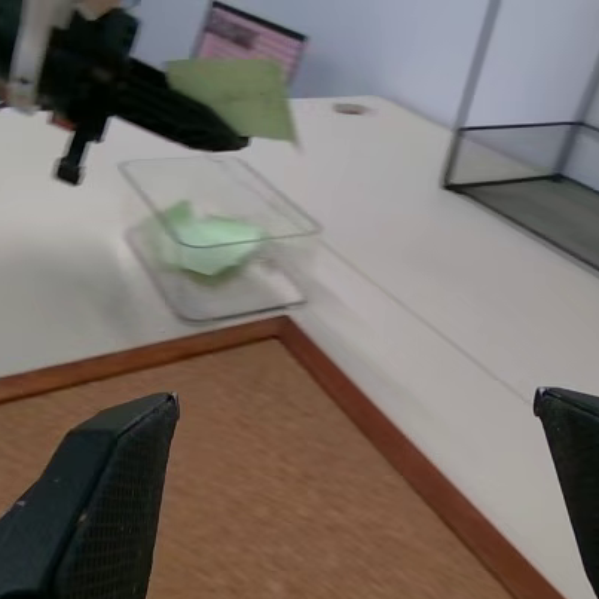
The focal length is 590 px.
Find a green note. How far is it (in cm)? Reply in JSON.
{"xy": [245, 89], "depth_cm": 30.5}
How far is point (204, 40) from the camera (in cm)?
112.8
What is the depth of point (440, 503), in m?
0.259
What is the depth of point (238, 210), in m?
0.474
